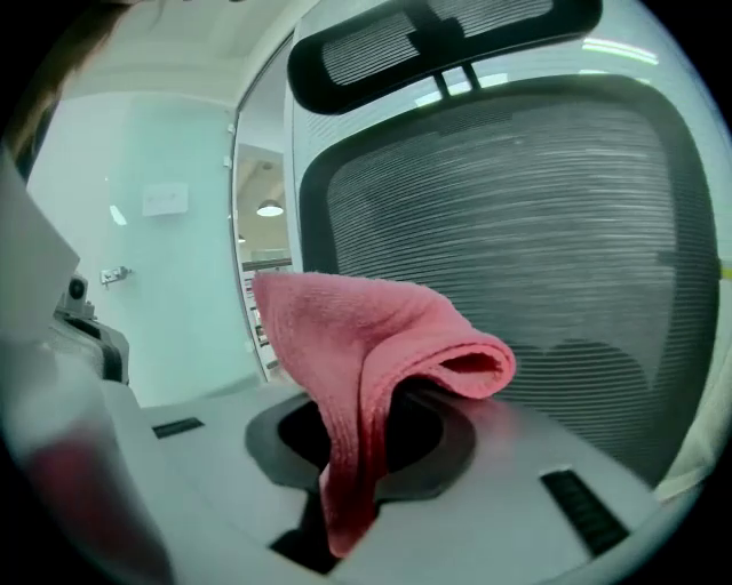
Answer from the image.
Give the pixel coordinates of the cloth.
(376, 344)
